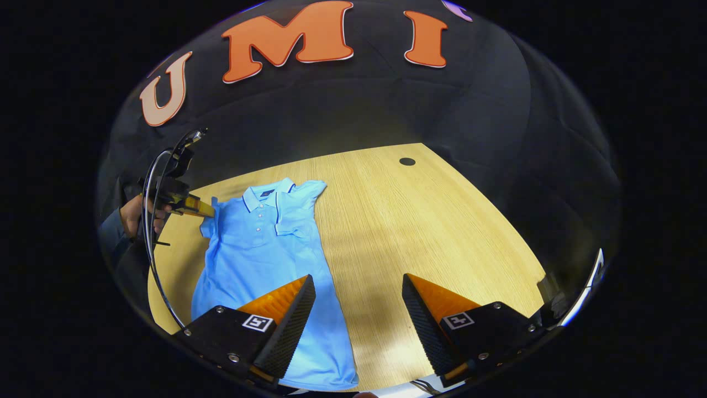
Judging by eye, the light-blue short-sleeved polo shirt at (259,260) is 11.3 inches from the camera.
Of the pale wooden table at (420,221) and the spot at (420,281), the one with the larger depth is the pale wooden table at (420,221).
Straight-line distance, the pale wooden table at (420,221) to the light-blue short-sleeved polo shirt at (259,260): 12.9 inches.
Along the optical axis, the spot at (399,126) is offset behind the spot at (304,294) by 17.4 inches.
